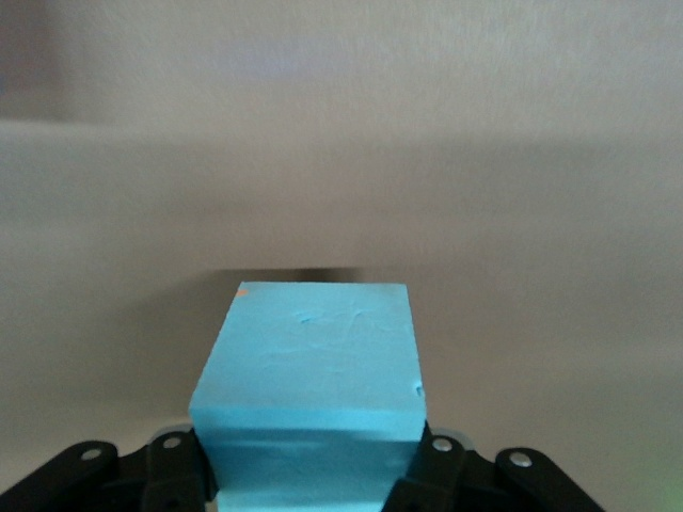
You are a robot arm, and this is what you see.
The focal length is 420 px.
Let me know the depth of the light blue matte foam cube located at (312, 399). 10.7 cm
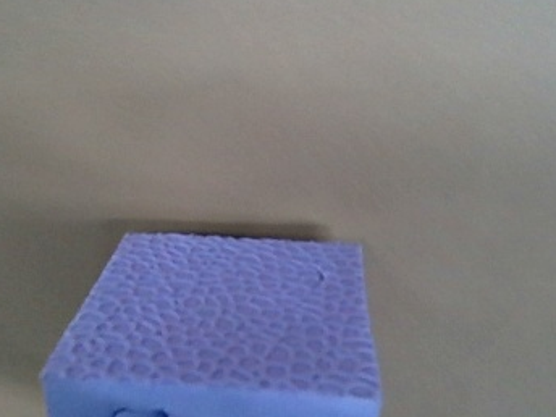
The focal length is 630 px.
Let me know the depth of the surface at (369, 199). 16.1 cm
